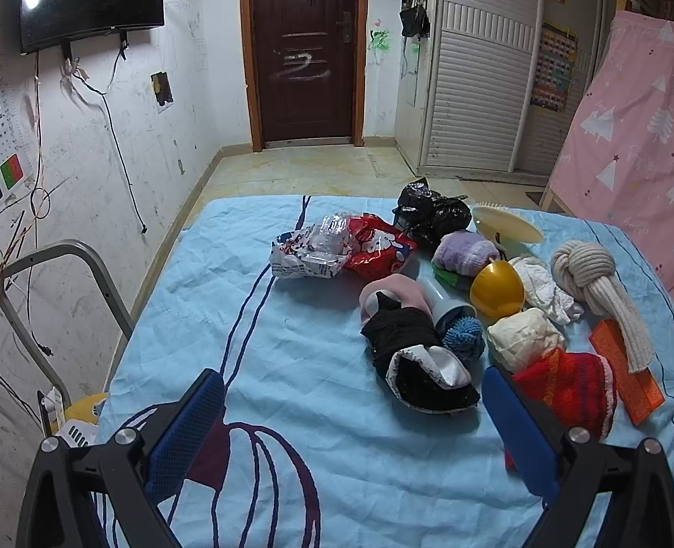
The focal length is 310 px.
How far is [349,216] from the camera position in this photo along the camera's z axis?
0.806 feet

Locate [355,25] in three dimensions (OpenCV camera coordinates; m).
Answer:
(0.112, -1.831, 1.745)

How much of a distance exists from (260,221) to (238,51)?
2293mm

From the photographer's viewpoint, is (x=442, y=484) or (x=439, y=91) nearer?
(x=442, y=484)

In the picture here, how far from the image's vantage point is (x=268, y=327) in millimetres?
211

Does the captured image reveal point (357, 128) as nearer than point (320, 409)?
No

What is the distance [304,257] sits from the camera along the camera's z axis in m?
0.220

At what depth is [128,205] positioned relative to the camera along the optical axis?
3.500ft

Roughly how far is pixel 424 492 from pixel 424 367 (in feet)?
0.229

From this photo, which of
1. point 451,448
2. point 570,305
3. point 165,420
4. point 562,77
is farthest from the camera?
point 562,77

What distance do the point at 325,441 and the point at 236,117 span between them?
2.561 metres

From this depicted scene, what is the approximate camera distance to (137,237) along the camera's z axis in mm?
1156

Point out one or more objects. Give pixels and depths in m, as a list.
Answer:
- black plastic bag (430,212): 0.259 m
- blue bedsheet (299,374): 0.185 m

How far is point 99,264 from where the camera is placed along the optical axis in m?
0.365

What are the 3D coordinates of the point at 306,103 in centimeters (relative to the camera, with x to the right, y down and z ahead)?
(-25.2, -134.8, 219.7)

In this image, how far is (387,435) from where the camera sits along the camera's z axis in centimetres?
15.5

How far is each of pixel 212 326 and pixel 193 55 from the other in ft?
7.273

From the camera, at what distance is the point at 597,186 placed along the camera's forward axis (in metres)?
1.100
